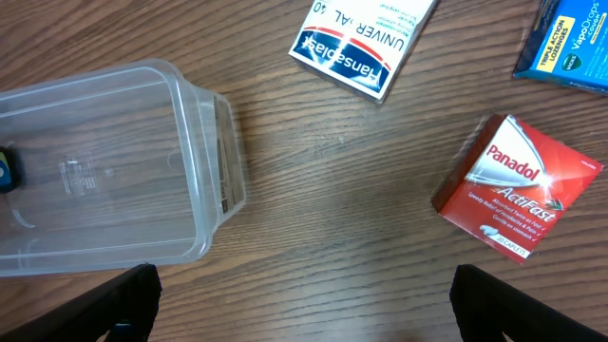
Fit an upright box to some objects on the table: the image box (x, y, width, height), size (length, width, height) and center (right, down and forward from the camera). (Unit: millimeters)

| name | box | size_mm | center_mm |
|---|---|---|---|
| red Panadol box | [432, 116, 171, 147] | [85, 73, 34] | [152, 11, 234] |

